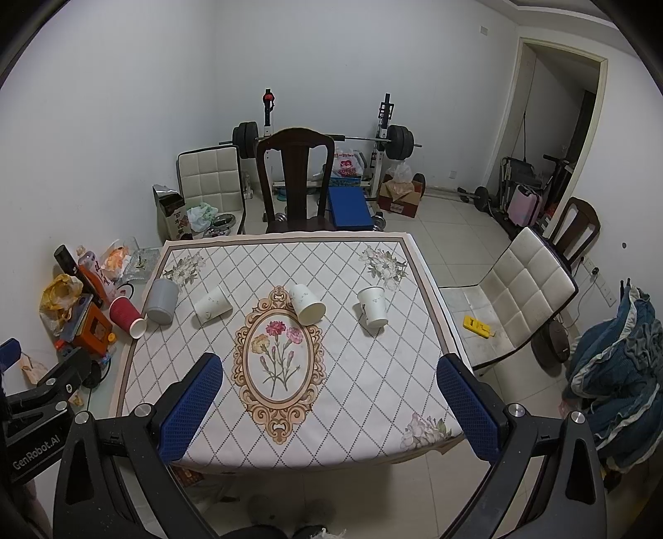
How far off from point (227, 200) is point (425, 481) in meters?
1.919

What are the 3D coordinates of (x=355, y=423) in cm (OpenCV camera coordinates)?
(5.4, 29.6, 47.6)

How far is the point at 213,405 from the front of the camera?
0.473 m

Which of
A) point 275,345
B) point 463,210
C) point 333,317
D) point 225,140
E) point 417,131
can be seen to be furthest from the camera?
point 463,210

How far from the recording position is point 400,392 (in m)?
0.525

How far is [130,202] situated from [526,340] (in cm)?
186.1

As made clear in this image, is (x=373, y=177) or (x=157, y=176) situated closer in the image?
(x=157, y=176)

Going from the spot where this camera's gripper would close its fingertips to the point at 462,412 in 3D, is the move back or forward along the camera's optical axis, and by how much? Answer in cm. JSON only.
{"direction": "back", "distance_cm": 4.6}

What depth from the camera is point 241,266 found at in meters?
0.756

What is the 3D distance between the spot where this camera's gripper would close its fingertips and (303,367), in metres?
0.459

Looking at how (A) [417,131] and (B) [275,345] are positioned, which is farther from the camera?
(A) [417,131]

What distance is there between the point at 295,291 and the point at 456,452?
3.884ft

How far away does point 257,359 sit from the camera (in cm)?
56.1

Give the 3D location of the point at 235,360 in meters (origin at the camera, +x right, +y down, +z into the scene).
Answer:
(-0.221, 0.186, 0.553)

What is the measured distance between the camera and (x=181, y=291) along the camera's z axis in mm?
677

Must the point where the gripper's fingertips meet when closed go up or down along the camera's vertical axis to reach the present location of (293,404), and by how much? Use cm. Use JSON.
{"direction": "down", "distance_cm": 22.4}

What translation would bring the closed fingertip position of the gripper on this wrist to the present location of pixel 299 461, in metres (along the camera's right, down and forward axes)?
(-0.060, 0.319, 0.283)

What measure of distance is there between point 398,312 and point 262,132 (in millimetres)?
2066

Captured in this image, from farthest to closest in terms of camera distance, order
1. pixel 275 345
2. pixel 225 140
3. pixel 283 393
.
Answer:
pixel 225 140, pixel 275 345, pixel 283 393

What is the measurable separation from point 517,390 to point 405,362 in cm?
127.6

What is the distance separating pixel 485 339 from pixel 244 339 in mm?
977

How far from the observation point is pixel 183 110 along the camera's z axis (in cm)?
117.4

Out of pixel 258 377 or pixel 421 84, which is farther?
pixel 421 84

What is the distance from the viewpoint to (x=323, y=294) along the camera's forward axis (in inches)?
27.70

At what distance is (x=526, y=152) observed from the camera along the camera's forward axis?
7.354 feet

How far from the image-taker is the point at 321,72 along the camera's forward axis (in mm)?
1681

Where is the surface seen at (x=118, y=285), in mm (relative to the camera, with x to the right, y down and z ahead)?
(-729, 11, 660)
